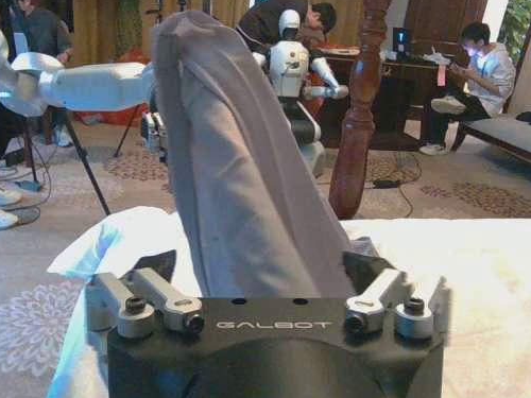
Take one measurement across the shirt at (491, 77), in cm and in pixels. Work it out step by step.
Actual size ≈ 56.7 cm
Endpoints: (491, 51), (491, 116)
Apparent size = 116 - 51 = 65 px
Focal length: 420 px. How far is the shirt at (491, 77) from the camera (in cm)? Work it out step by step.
Distance from the camera = focal length · actual size / apparent size = 420 · 56.7 / 65 = 366.4 cm
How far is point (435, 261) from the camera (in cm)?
89.1
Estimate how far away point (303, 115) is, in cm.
287.7
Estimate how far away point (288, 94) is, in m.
2.996
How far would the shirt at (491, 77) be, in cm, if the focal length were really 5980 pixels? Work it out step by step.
Distance from the camera = focal length · actual size / apparent size = 5980 · 56.7 / 65 = 5216.4 cm
